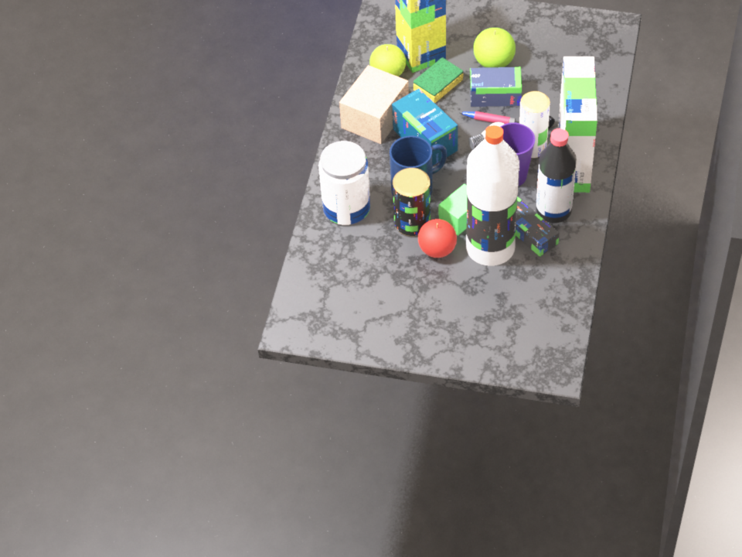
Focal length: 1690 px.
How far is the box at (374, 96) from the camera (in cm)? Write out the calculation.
True size ~ 13.1 cm
Edges: (357, 134), (386, 71)
Size in pixels = sqrt((386 - 357)**2 + (134 - 71)**2) = 69 px
Depth = focal length * true size / size in pixels = 1690 * 13.1 / 69 = 320.9 cm
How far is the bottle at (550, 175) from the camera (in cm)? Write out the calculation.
True size ~ 6.4 cm
Edges: (538, 174), (574, 177)
Size in pixels = sqrt((574 - 538)**2 + (177 - 174)**2) = 36 px
Depth = focal length * true size / size in pixels = 1690 * 6.4 / 36 = 300.4 cm
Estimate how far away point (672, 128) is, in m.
4.085
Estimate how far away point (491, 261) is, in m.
3.031
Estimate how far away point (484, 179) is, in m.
2.857
